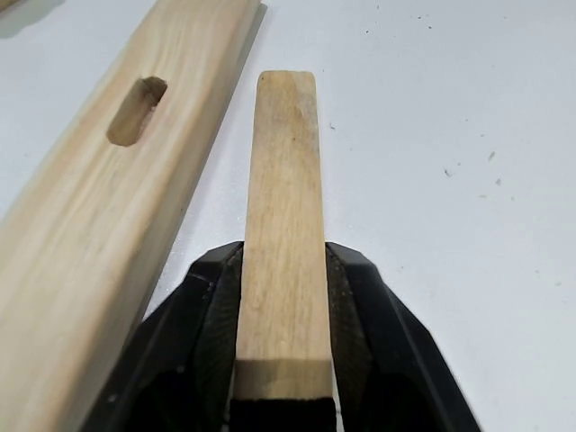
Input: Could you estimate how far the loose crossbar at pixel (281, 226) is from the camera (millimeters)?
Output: The depth is 93 millimeters.
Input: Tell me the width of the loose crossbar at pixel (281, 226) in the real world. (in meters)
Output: Probably around 0.026 meters.
